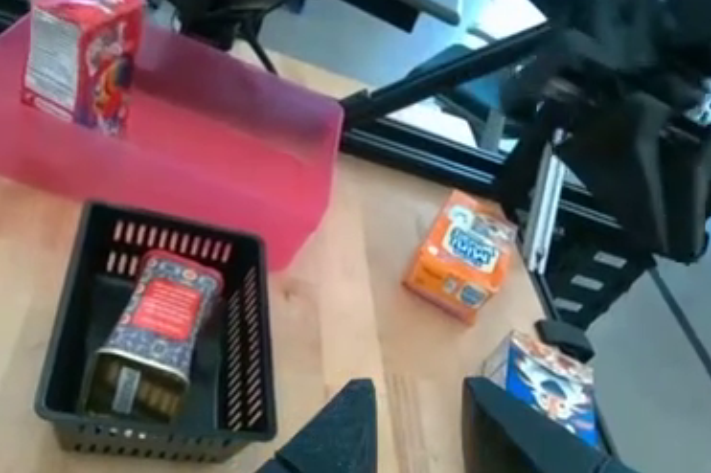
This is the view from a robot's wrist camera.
The black basket located at column 234, row 343 doesn't move. Which way, right or left, does the red cereal box located at column 87, row 18 need to travel in the image to reach it?

right

In the displayed image, does the orange box located at column 460, row 263 lie down or up relative to the red cereal box located at column 87, row 18?

down

To reach the orange box located at column 460, row 263, does the black basket located at column 234, row 343 need to go left or right, judging by the image?

right

